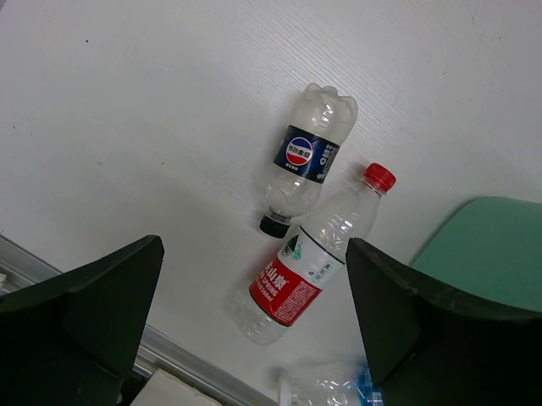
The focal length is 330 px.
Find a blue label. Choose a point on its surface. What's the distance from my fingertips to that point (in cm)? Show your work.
Where the fingertips would meet: at (252, 243), depth ≈ 14.9 cm
Blue label: at (306, 154), depth ≈ 31.1 cm
Ahead = object depth − fingertip depth = 31.1 − 14.9 = 16.2 cm
Right of the fingertips ≈ 4.4 cm
Down from the fingertips ≈ -6.5 cm
Straight-line distance = √(ahead² + right² + down²) = √(16.2² + 4.4² + (-6.5)²) = 18.0 cm
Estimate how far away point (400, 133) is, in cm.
36.7
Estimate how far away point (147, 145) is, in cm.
35.7
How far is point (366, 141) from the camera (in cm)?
36.8
